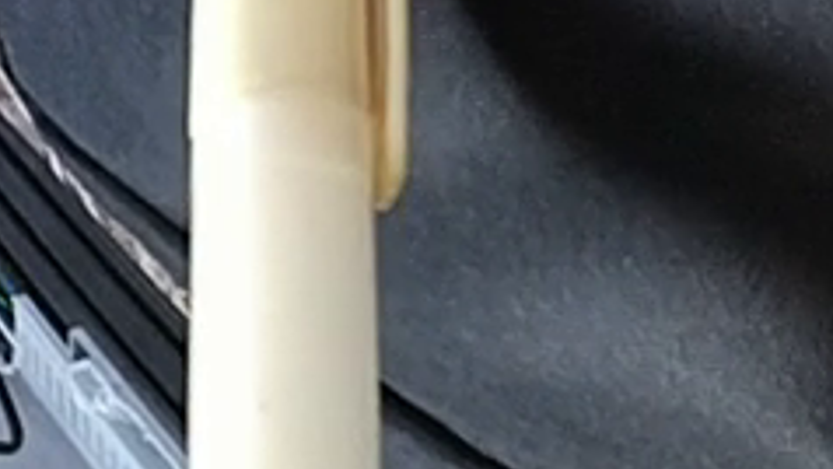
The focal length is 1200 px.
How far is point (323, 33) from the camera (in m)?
0.093
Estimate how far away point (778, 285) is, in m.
0.092
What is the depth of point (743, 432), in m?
0.102
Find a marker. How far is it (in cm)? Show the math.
Position in the image: (288, 358)
Edge pixels: (191, 344), (376, 346)
Span in the image = √((376 - 191)² + (346 - 344)²) = 185 px
Actual span ≈ 1.4 cm
Depth = focal length × actual span / span in the image = 1200 × 1.4 / 185 = 9.1 cm
